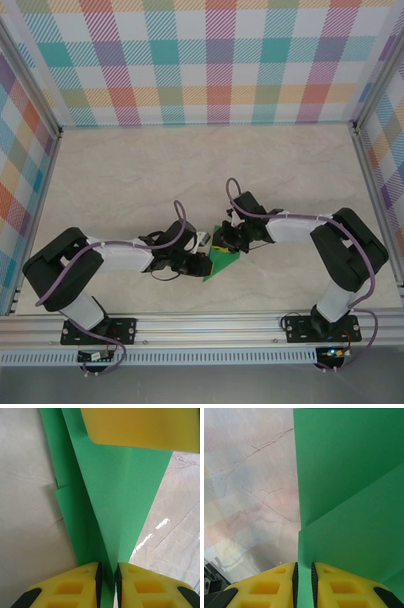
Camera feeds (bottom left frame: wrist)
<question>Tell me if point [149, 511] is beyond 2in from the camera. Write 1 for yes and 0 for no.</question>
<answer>1</answer>
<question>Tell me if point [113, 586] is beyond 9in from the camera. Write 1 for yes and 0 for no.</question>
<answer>0</answer>
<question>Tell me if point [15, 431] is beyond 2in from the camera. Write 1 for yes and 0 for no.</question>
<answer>1</answer>
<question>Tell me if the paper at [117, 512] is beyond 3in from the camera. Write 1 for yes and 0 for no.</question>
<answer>1</answer>
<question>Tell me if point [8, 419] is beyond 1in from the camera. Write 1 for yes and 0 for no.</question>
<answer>1</answer>
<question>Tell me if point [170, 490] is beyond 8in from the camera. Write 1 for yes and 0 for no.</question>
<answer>0</answer>
